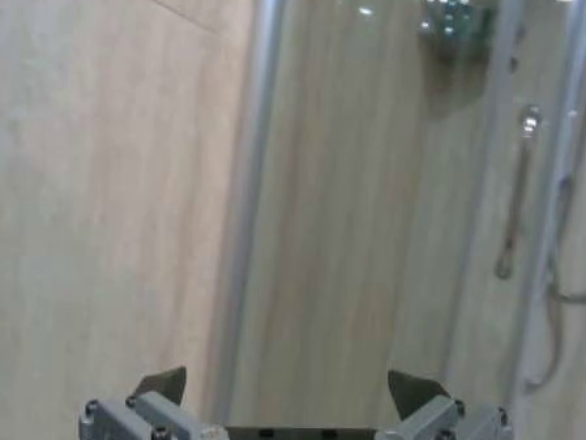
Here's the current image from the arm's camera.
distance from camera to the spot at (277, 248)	28 inches.
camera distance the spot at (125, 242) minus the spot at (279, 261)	-4 inches.
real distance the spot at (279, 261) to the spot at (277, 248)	1 inch.
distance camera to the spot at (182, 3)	25 inches.
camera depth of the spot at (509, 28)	22 inches.
